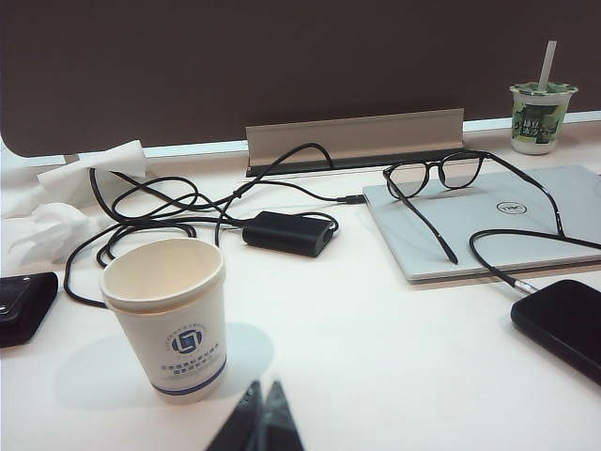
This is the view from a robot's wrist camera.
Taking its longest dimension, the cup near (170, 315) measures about 10.5 centimeters.
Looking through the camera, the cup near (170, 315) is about 24.8 centimeters away.
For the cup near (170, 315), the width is 6.4 centimeters.
